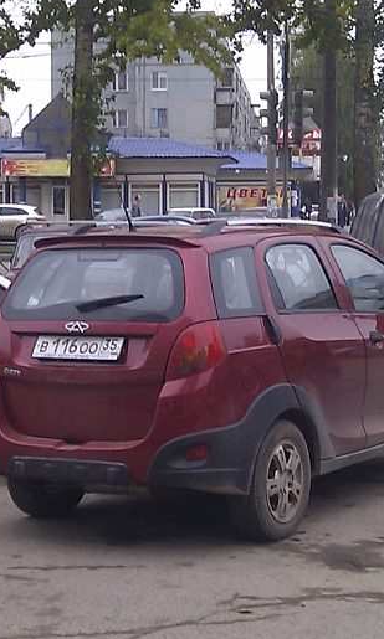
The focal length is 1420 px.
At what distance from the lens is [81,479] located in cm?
723

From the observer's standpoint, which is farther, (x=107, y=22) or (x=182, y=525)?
(x=107, y=22)

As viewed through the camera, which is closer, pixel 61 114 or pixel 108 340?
pixel 108 340

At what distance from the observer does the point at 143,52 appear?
25.7 meters

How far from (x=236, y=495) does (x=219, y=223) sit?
1.55 m

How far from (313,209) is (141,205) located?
8.48 m

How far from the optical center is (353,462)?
817cm

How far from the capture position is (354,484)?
30.1 ft

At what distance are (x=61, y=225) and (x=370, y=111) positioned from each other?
9.30 metres

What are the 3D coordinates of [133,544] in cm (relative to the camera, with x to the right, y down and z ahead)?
(-31, 120, 758)

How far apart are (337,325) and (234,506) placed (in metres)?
1.35

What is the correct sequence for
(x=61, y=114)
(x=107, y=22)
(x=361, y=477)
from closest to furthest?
(x=361, y=477) → (x=107, y=22) → (x=61, y=114)

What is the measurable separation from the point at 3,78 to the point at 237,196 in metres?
40.8

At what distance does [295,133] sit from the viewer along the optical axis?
29602 mm

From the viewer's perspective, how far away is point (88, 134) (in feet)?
90.1

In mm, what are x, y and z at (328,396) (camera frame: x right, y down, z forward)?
(758, 427, 7873)

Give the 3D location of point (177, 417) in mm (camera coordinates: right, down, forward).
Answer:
(-74, 485, 7020)

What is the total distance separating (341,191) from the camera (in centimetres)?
7316

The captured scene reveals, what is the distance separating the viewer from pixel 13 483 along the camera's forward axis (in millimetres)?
7902

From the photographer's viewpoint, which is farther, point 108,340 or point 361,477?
point 361,477

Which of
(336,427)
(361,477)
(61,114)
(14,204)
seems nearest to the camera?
(336,427)

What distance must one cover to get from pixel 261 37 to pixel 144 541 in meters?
20.7

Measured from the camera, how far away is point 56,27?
1090 inches
